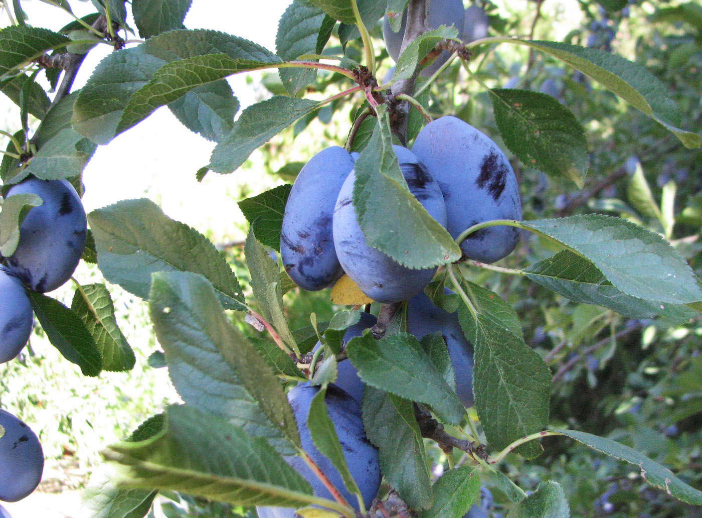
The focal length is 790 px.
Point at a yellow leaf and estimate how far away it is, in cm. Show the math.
Pixel: (348, 292)
Opposite edges: (333, 287), (371, 301)
Size in the image = sqrt((371 - 333)**2 + (301 - 287)**2) = 40 px
Actual size ~ 1.5 cm
Depth = focal length * actual size / size in the image = 790 * 1.5 / 40 = 29.6 cm
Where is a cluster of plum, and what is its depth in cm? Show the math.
Pixel: (433, 182)
Opposite edges: (280, 249), (514, 173)
Size in the image = sqrt((514 - 280)**2 + (249 - 173)**2) = 246 px
Actual size ~ 8.4 cm
Depth = focal length * actual size / size in the image = 790 * 8.4 / 246 = 27.0 cm
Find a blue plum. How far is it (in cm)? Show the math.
Pixel: (373, 259)
Opposite edges: (367, 294), (410, 152)
Size in the image = sqrt((410 - 367)**2 + (294 - 152)**2) = 148 px
Actual size ~ 4.6 cm
Depth = focal length * actual size / size in the image = 790 * 4.6 / 148 = 24.6 cm
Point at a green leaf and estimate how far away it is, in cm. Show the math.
Pixel: (210, 463)
Opposite edges: (107, 447), (337, 505)
Size in the image = sqrt((337 - 107)**2 + (505 - 447)**2) = 237 px
Actual size ~ 5.5 cm
Depth = focal length * actual size / size in the image = 790 * 5.5 / 237 = 18.3 cm
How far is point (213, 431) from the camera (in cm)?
18.3
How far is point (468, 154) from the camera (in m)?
0.271
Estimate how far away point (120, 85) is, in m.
0.285
